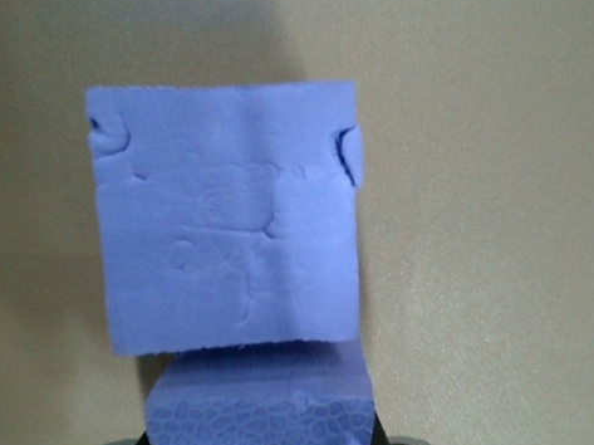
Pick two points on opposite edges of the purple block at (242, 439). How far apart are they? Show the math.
Actual span ≈ 5.2 cm
Endpoints: (150, 442), (372, 437)
Apparent span = √((372 - 150)² + (442 - 437)²) = 222 px
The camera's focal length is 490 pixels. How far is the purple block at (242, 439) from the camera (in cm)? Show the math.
Distance = focal length · actual span / apparent span = 490 · 5.2 / 222 = 11.5 cm
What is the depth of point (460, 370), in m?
0.18
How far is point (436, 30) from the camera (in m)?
0.16
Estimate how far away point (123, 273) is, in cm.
11.4
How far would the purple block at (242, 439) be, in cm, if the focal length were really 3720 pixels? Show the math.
Distance = focal length · actual span / apparent span = 3720 · 5.2 / 222 = 87.1 cm
